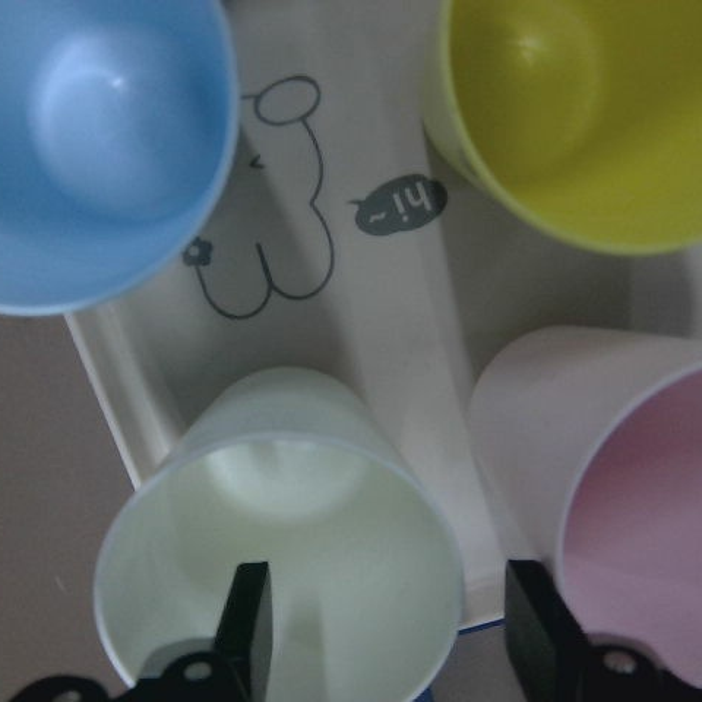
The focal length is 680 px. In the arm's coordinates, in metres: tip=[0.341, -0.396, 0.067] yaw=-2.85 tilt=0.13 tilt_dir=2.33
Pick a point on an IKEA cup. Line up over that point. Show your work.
IKEA cup: at (287, 478)
Going straight down, the gripper lands at: (367, 509)
Gap right in the picture ≈ -0.024 m
Gap up in the picture ≈ 0.002 m
Picture right, in the arm's axes = (cos(yaw), sin(yaw)) = (cos(-2.85), sin(-2.85)) = (-0.958, -0.287)
Picture up, in the arm's axes = (-sin(yaw), cos(yaw)) = (0.287, -0.958)
Move = gap right * picture right + gap up * picture up = -0.024 * (-0.958, -0.287) + 0.002 * (0.287, -0.958) = (0.024, 0.005) m
Goal = tip + move = (0.341, -0.396) + (0.024, 0.005) = (0.365, -0.391) m
Distance to move = sqrt(0.024^2 + 0.005^2) = 0.025 m
Lined up before moving (within 0.02 m)? 0.025 >= 0.02, so no
